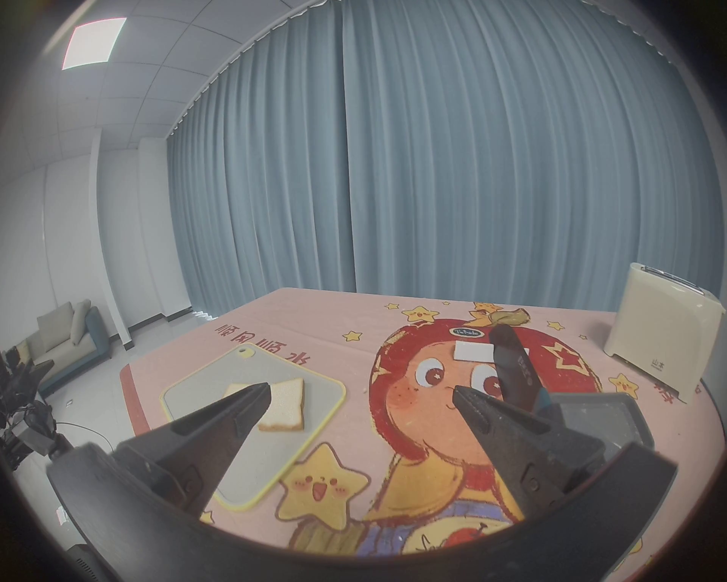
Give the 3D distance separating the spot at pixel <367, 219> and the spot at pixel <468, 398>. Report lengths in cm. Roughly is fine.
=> I get 102 cm.
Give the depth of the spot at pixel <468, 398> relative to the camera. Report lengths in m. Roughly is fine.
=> That's 0.08 m.
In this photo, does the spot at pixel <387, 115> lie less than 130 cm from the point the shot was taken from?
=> yes
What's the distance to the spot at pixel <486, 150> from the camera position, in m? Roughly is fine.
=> Roughly 0.67 m.
